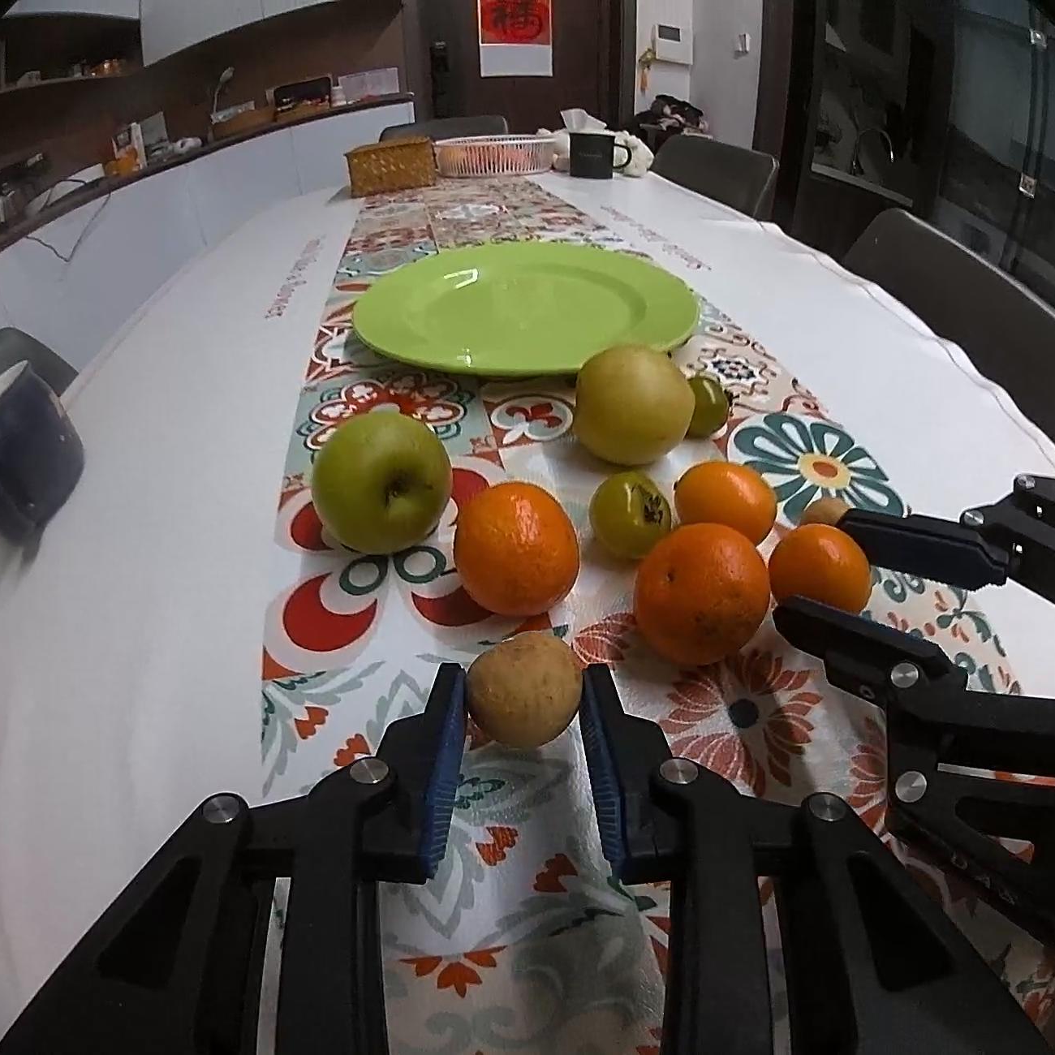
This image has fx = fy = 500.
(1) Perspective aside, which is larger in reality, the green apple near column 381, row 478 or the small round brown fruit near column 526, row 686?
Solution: green apple
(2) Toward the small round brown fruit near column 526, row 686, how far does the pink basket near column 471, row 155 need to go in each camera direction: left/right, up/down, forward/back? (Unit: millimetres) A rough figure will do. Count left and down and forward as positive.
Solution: -96, +777, -615
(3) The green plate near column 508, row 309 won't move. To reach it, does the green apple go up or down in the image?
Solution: up
